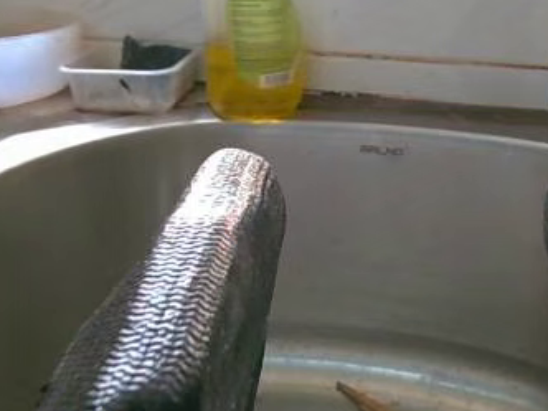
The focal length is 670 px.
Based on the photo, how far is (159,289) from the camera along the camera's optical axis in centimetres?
6.7

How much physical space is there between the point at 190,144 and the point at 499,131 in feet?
0.689

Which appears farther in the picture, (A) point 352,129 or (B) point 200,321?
(A) point 352,129

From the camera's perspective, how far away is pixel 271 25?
0.430m

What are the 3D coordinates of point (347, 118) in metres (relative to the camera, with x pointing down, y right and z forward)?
(-0.062, 0.052, 0.466)

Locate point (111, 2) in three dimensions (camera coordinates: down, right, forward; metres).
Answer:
(-0.161, -0.128, 0.529)

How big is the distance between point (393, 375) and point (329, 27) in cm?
26.0

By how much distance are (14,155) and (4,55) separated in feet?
0.291

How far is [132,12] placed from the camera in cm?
52.7

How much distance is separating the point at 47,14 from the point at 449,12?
32.4 cm

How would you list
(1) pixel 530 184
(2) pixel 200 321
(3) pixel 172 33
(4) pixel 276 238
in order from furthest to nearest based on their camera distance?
(3) pixel 172 33 > (1) pixel 530 184 > (4) pixel 276 238 > (2) pixel 200 321

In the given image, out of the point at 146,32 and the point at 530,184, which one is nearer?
the point at 530,184

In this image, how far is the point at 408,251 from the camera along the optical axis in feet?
1.543

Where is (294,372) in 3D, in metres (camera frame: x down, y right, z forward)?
(0.121, 0.017, 0.512)

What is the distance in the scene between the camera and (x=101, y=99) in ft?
1.559

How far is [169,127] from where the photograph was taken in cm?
45.8

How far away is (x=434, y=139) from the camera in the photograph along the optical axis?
43.8cm

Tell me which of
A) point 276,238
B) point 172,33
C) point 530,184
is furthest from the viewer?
point 172,33

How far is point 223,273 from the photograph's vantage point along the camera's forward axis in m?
0.070

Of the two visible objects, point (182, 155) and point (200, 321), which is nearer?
point (200, 321)

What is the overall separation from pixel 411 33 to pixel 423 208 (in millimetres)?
128

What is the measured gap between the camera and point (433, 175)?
444mm

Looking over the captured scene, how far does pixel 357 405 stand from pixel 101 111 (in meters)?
0.275
